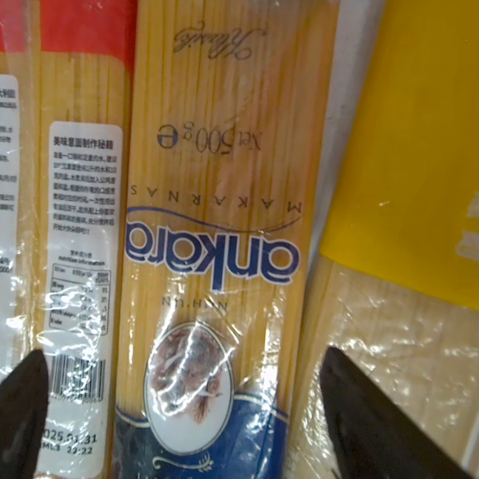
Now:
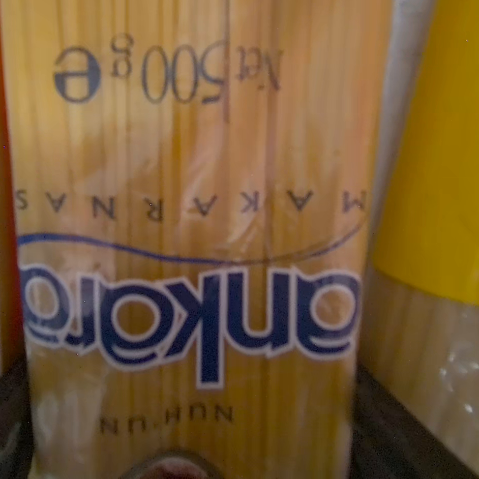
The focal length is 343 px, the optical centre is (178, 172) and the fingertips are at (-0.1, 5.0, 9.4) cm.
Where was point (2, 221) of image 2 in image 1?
[123, 199]
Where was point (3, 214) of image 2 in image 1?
[124, 196]
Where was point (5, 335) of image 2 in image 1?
[119, 256]
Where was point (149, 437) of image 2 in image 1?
[183, 311]
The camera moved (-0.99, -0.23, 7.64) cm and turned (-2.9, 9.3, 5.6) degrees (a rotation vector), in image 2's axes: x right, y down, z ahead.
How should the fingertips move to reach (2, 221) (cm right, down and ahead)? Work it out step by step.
Same point in image 1: (123, 199)
Lens distortion: small
Corrected for the turn = (123, 199) rotated by (2.9, -9.3, -5.6) degrees = (66, 191)
Parallax in x = 66 - 2 = 64 px
Pixels from centre = 66 - 178 = -112 px
Depth = (focal length * move right - pixels from centre * move ahead) / parallax = (343 * (-0.99) - (-112) * 7.64) / 64 = (-339.57 - (-855.68)) / 64 = 516.11 / 64 = 8.1 cm
Right of the camera = (x - centre x) * depth / focal length = (2 - 178) * 8.1 / 343 = -4.2 cm
Down from the camera = (y - centre y) * depth / focal length = (221 - 172) * 8.1 / 343 = 1.2 cm
Offset = (right, down, depth) - fingertips = (-4.2, 1.2, 8.1) - (-0.1, 5.0, 9.4) = (-4.1, -3.8, -1.3) cm
If I closed now, would that point be between the fingertips? no
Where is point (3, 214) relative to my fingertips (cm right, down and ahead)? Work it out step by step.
Same point in image 1: (124, 196)
Lens distortion: small
Corrected for the turn = (124, 196) rotated by (2.9, -9.3, -5.6) degrees = (67, 187)
Parallax in x = 67 - 3 = 64 px
Pixels from centre = 67 - 178 = -111 px
Depth = (focal length * move right - pixels from centre * move ahead) / parallax = (343 * (-0.99) - (-111) * 7.64) / 64 = (-339.57 - (-848.04)) / 64 = 508.47 / 64 = 7.9 cm
Right of the camera = (x - centre x) * depth / focal length = (3 - 178) * 7.9 / 343 = -4.0 cm
Down from the camera = (y - centre y) * depth / focal length = (214 - 172) * 7.9 / 343 = 1.0 cm
Offset = (right, down, depth) - fingertips = (-4.0, 1.0, 7.9) - (-0.1, 5.0, 9.4) = (-3.9, -4.0, -1.5) cm
If I closed now, would that point be between the fingertips? no
